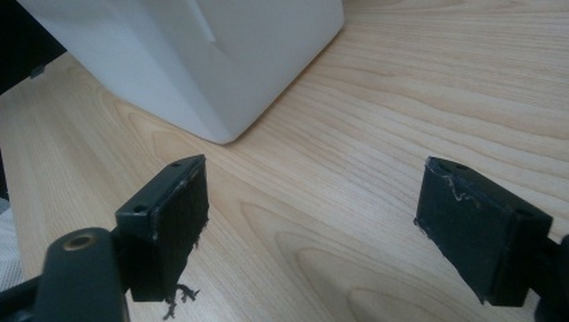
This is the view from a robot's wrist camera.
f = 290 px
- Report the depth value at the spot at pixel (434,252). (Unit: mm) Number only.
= 120
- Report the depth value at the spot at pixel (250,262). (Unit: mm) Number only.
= 145
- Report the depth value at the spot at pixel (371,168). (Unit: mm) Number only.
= 155
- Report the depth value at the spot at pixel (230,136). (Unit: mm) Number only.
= 195
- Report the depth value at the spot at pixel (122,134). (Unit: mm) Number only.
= 266
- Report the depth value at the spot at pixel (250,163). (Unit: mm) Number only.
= 188
